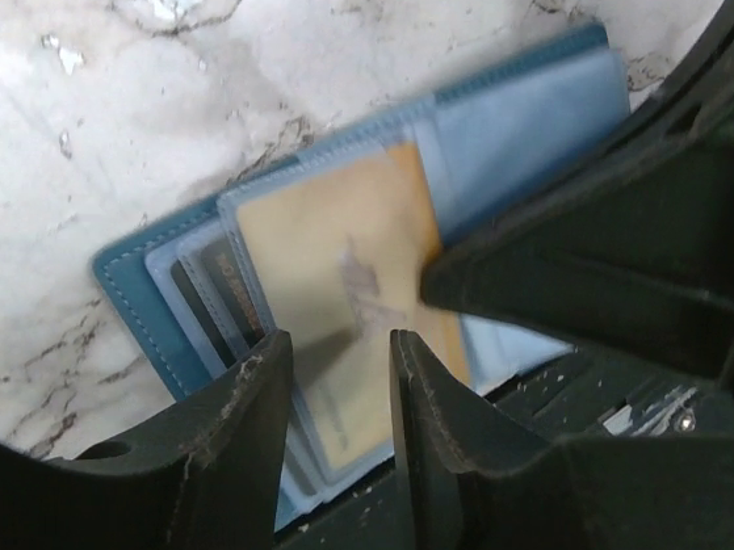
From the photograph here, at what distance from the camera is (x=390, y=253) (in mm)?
163

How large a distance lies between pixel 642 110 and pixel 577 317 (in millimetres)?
57

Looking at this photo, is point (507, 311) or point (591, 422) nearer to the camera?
point (507, 311)

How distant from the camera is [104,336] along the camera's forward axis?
14.3 cm

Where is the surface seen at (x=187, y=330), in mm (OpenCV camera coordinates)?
(-47, 14, 149)

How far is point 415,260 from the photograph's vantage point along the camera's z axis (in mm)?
168

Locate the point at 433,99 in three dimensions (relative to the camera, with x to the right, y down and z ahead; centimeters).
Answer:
(1.9, -5.1, 16.4)

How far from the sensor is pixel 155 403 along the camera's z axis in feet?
0.506

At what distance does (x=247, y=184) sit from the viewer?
147 mm

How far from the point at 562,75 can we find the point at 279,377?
0.430ft

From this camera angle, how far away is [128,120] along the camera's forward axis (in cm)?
13.1

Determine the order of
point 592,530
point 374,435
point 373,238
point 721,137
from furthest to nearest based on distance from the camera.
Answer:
point 374,435 > point 373,238 > point 721,137 > point 592,530

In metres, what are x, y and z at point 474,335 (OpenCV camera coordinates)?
(0.037, 0.020, 0.193)

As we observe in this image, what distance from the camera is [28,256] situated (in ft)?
0.427

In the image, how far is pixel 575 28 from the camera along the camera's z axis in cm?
18.1

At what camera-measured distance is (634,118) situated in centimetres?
14.7

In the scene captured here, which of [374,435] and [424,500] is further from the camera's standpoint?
[374,435]

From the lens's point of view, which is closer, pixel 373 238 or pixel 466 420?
pixel 466 420

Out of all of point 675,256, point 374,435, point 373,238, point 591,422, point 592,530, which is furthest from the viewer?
point 591,422

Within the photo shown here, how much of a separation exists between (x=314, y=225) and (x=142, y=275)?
0.149 ft

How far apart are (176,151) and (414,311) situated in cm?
8.2

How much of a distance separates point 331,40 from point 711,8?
6.03 inches
